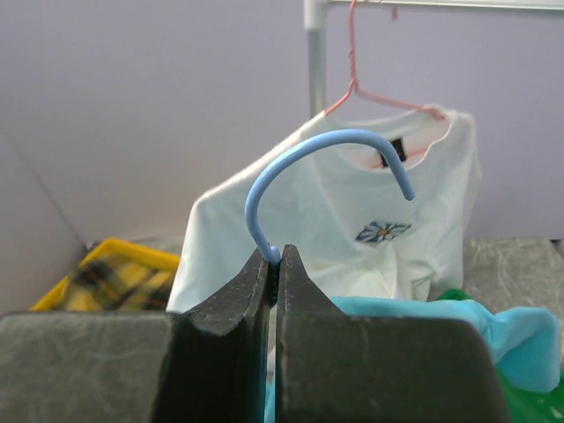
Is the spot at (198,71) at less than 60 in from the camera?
yes
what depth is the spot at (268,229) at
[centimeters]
about 44.6 cm
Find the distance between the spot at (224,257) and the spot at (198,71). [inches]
about 14.7 in
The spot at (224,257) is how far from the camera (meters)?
about 0.427 m
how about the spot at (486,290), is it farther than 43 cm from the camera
yes
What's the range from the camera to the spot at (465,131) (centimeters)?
about 47.0 cm
